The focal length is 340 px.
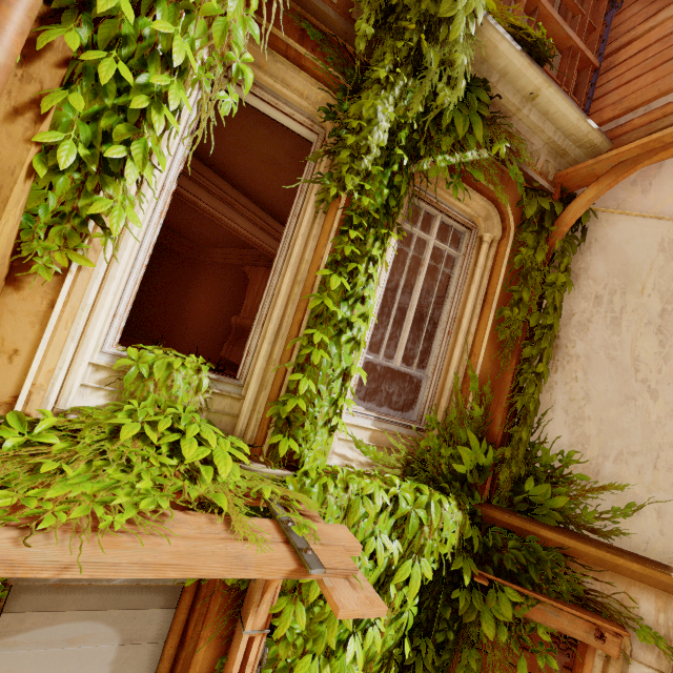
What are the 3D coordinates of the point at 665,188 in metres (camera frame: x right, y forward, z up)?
(4.07, 4.17, 1.83)

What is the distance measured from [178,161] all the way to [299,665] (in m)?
4.31

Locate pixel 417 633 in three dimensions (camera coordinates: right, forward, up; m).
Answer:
(0.84, 3.46, -3.05)

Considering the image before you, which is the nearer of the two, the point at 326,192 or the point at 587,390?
the point at 326,192

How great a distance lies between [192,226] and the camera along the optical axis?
10047 millimetres

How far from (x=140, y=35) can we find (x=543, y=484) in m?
5.33

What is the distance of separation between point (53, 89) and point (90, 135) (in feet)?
0.85

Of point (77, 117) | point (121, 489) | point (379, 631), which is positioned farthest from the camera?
point (379, 631)

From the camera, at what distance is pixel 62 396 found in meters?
2.44

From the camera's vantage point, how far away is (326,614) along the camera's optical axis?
285 centimetres

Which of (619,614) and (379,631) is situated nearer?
(379,631)

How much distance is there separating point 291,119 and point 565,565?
5403 mm

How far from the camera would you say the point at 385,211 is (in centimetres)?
328

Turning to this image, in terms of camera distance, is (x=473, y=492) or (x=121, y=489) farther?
(x=473, y=492)

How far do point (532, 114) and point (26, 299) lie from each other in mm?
5032

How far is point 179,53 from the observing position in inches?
84.3

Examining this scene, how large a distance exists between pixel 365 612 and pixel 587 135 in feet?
16.7

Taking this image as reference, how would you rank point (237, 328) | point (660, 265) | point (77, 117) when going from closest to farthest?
point (77, 117) < point (660, 265) < point (237, 328)

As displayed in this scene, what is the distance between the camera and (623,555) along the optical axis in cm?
337

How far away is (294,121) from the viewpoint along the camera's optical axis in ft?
10.9

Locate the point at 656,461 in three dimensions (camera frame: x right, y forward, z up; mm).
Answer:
(3522, 3701, -1371)

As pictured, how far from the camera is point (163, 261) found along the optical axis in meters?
11.3

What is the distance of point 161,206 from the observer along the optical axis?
111 inches
